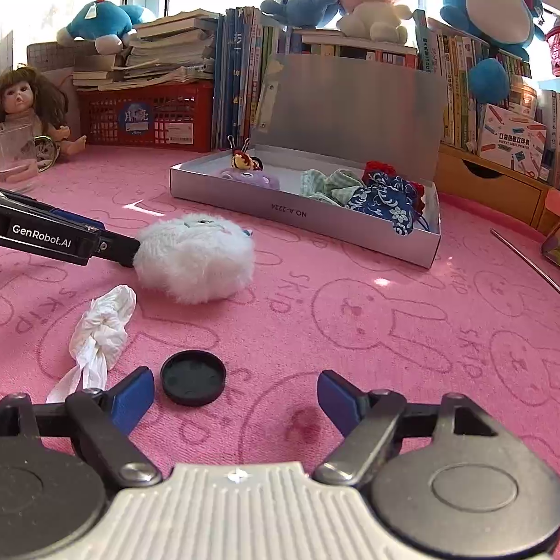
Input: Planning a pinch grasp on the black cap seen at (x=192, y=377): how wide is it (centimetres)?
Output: around 3.3cm
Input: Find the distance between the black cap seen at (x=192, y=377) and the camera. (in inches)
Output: around 6.7in
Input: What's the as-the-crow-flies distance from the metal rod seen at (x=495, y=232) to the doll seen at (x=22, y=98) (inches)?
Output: around 32.7in
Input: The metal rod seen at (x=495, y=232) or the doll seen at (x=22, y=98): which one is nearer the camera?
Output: the metal rod
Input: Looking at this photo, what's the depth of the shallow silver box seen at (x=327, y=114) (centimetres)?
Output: around 49.5cm
